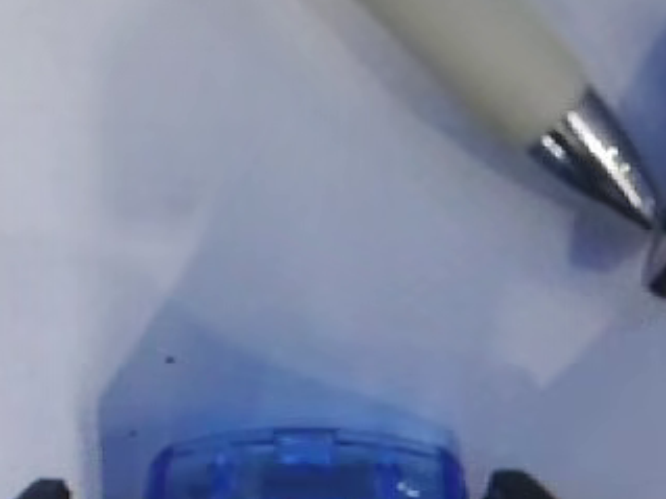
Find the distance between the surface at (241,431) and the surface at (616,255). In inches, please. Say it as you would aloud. two inches
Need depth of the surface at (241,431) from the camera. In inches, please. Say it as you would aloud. five inches
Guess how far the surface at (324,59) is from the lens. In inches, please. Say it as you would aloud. four inches
